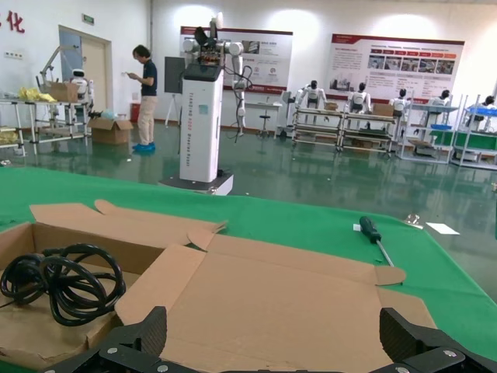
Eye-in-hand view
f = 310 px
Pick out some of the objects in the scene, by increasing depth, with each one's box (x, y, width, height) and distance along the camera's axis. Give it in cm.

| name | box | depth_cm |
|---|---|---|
| brown cardboard carton | [0, 223, 162, 146] | 32.2 |
| coiled black cable | [0, 244, 126, 82] | 33.5 |
| open cardboard box | [32, 201, 402, 171] | 33.8 |
| black screwdriver | [360, 216, 34, 51] | 66.2 |
| white humanoid robot | [163, 13, 88, 182] | 252.9 |
| white paper sheet | [426, 222, 34, 13] | 284.9 |
| metal workbench | [0, 100, 26, 57] | 416.9 |
| brown cardboard carton | [48, 82, 30, 21] | 461.7 |
| metal workbench | [0, 99, 89, 56] | 477.8 |
| white humanoid robot | [69, 69, 25, 51] | 510.0 |
| brown cardboard carton | [89, 118, 44, 27] | 525.1 |
| white humanoid robot | [389, 89, 22, 52] | 576.5 |
| metal workbench | [397, 96, 65, 68] | 592.7 |
| brown cardboard carton | [373, 103, 21, 14] | 596.9 |
| white humanoid robot | [344, 82, 27, 46] | 606.2 |
| wall poster | [326, 34, 138, 69] | 607.5 |
| white humanoid robot | [296, 80, 31, 44] | 641.7 |
| wall poster | [180, 26, 113, 68] | 641.9 |
| brown cardboard carton | [325, 102, 13, 9] | 643.0 |

